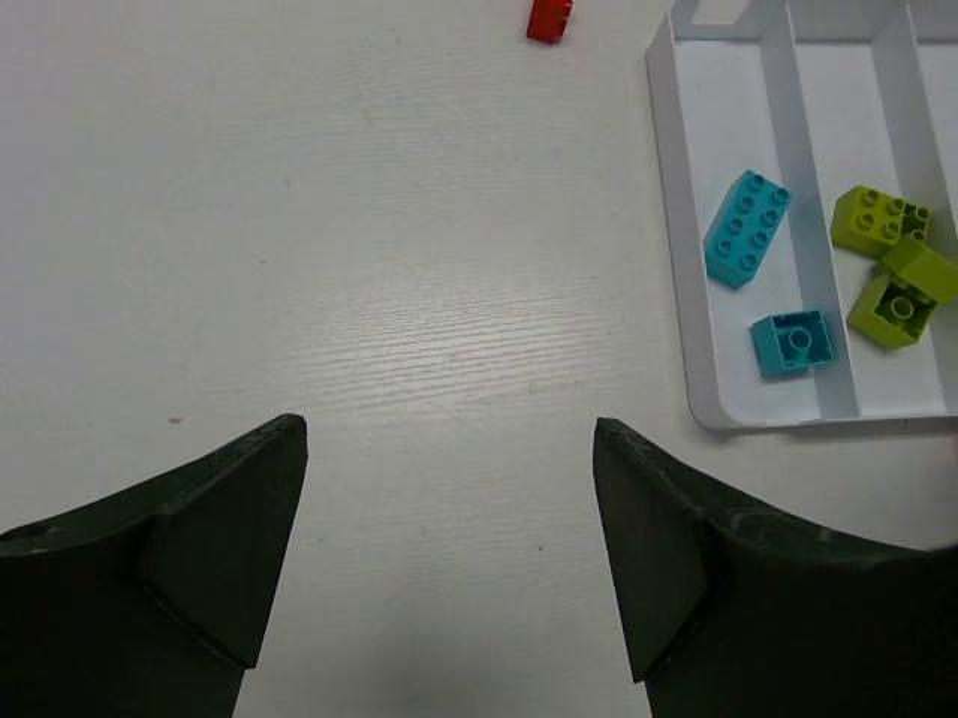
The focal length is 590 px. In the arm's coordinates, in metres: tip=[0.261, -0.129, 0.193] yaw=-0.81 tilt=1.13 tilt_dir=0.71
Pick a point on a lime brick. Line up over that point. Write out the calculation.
Lime brick: pixel (892, 313)
Going straight down, the gripper lands at: (426, 472)
Offset right in the image ≈ 0.265 m
Offset up in the image ≈ 0.089 m
Image right, in the arm's axes = (cos(yaw), sin(yaw)) = (cos(-0.81), sin(-0.81)) = (0.689, -0.724)
Image up, in the arm's axes = (-sin(yaw), cos(yaw)) = (0.724, 0.689)
Move = offset right * image right + offset up * image up = 0.265 * (0.689, -0.724) + 0.089 * (0.724, 0.689) = (0.247, -0.131) m
Target = tip + move = (0.261, -0.129) + (0.247, -0.131) = (0.508, -0.260) m
Length of the move = sqrt(0.247^2 + (-0.131)^2) = 0.280 m
Lined up already (within 0.02 m)? 0.280 >= 0.02, so no
